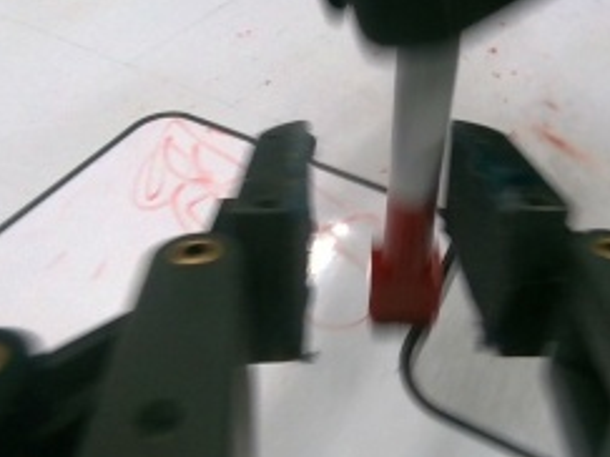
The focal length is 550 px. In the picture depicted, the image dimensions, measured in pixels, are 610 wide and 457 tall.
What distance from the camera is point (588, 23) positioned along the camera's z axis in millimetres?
344

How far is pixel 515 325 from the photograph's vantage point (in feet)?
0.271

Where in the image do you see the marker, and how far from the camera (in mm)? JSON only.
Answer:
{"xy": [420, 141], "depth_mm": 93}

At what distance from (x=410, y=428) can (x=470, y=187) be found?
0.334 feet

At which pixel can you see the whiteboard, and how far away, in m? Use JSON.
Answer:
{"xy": [46, 254], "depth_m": 0.214}

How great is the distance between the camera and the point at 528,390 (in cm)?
17.5

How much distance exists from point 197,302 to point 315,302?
0.423 feet

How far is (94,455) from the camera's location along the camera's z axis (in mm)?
52

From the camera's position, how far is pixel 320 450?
16.3 centimetres

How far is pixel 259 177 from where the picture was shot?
0.314 ft

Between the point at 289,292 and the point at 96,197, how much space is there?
0.170m

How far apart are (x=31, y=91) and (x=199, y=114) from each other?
0.300ft

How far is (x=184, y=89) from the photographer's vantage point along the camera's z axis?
0.293 meters

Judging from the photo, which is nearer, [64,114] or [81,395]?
[81,395]

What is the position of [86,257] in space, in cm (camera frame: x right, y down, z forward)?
(-8.2, 1.1, 21.3)

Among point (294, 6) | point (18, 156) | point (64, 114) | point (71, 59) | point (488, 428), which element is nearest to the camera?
point (488, 428)

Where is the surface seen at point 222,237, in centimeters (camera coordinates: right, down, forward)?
(-1.2, 0.1, 8.4)

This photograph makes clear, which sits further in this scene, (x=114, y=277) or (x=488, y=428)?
(x=114, y=277)

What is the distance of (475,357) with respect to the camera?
7.24 inches
